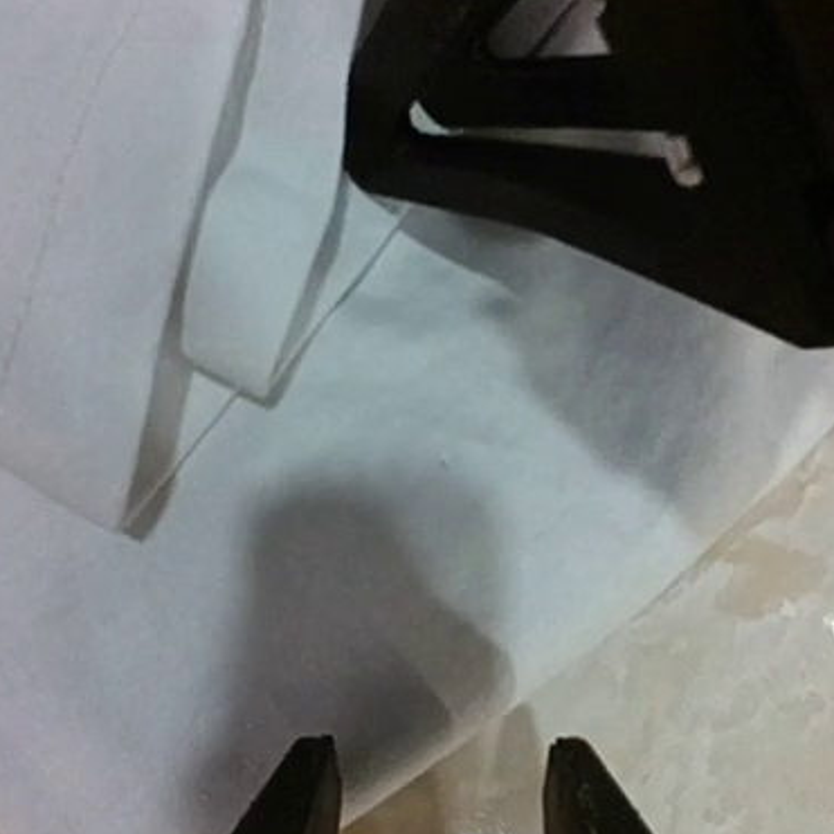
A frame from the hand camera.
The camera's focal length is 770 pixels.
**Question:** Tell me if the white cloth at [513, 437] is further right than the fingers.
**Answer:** Yes

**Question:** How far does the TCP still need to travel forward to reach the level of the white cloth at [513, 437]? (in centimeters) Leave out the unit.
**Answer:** 4

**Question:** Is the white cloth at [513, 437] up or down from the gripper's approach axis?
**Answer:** up

